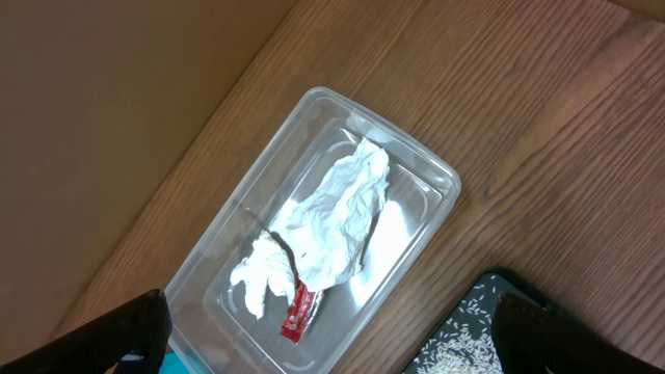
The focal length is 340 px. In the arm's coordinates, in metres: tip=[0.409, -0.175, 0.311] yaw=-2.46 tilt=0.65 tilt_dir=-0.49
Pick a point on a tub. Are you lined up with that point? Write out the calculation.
Tub: pixel (209, 281)
Going straight down, the gripper lands at: (405, 258)
Gap right in the image ≈ -0.254 m
Gap up in the image ≈ -0.036 m
Image right, in the arm's axes = (cos(yaw), sin(yaw)) = (cos(-2.46), sin(-2.46)) = (-0.777, -0.630)
Image up, in the arm's axes = (-sin(yaw), cos(yaw)) = (0.630, -0.777)
Move = gap right · image right + gap up · image up = -0.254 · (-0.777, -0.630) + (-0.036) · (0.630, -0.777) = (0.175, 0.188) m
New position = tip + move = (0.409, -0.175) + (0.175, 0.188) = (0.584, 0.013) m
Distance to move = √(0.175² + 0.188²) = 0.257 m
Lined up (within 0.02 m)? 0.257 ≥ 0.02, so no
